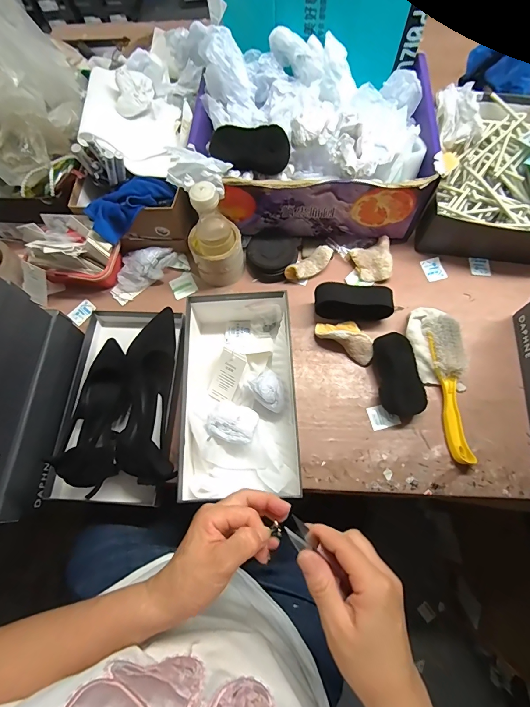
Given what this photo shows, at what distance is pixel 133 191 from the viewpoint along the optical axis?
0.583 m

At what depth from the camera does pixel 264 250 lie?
0.616 m

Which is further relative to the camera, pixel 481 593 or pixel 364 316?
pixel 481 593

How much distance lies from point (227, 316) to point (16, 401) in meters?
0.324

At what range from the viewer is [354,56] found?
0.612m

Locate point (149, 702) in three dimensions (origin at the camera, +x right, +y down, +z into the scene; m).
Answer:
(-0.076, 0.230, 0.228)

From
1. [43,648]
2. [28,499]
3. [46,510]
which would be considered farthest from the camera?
[46,510]

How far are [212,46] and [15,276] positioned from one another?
0.539m

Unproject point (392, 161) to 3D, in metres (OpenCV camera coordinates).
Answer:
(0.209, -0.314, 0.568)

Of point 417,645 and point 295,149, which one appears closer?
point 295,149

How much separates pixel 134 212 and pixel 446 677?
1.394 meters

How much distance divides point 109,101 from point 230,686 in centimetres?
85.8

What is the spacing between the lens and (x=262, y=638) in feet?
1.106

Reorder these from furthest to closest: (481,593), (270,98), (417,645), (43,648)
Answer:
(417,645) → (481,593) → (270,98) → (43,648)

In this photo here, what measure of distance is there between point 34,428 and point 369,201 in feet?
2.030

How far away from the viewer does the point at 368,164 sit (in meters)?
0.517

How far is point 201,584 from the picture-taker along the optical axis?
11.14 inches

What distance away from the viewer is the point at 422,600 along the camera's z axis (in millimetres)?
1016

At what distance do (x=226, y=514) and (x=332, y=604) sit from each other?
0.112 metres

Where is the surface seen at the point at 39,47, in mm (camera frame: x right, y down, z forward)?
(-387, -523, 594)

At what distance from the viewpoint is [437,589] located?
102.2 centimetres

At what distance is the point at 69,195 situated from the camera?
59.7 cm

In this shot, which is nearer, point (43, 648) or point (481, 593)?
point (43, 648)
